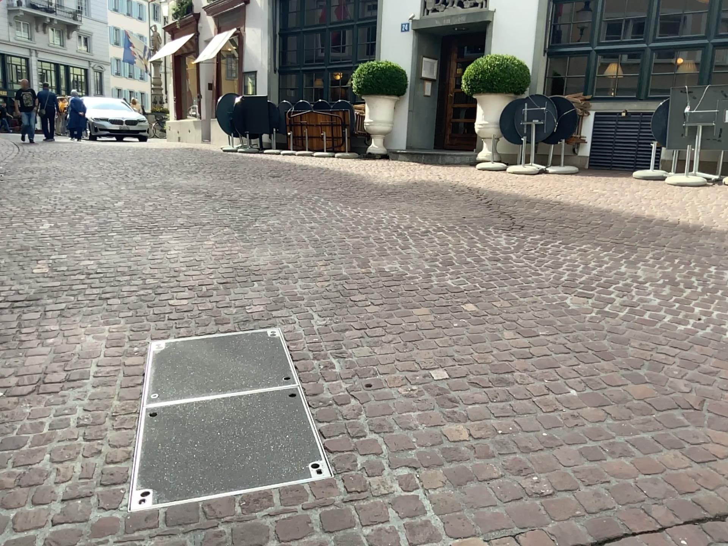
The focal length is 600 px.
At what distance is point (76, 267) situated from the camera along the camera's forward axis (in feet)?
13.8

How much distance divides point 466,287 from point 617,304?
894mm

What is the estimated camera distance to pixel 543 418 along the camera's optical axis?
2.39 meters

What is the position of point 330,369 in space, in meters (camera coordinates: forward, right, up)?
(2.77, -0.13, -0.44)

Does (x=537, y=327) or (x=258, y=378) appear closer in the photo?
(x=258, y=378)

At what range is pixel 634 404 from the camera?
2.49 metres

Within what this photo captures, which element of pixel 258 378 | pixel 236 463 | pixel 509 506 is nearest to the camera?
pixel 509 506

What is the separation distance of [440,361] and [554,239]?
2549 mm

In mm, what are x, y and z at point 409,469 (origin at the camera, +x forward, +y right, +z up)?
(2072, 177, -672)

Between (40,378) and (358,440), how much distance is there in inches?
58.3

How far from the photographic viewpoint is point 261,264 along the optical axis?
431 centimetres

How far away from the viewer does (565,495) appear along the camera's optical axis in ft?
6.40

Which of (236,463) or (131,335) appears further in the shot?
(131,335)

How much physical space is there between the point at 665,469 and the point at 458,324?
1.37m

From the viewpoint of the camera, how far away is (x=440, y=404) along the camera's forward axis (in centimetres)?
248

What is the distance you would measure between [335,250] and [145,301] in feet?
5.18

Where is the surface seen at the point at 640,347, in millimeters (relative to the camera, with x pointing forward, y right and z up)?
(3008, 1404, -367)

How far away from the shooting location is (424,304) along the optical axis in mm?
3576

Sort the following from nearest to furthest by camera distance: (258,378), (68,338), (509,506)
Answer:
(509,506) < (258,378) < (68,338)

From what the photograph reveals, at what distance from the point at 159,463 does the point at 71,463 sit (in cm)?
30

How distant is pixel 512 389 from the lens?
2604 millimetres

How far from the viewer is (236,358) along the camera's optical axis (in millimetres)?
2887

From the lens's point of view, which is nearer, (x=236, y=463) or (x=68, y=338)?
(x=236, y=463)
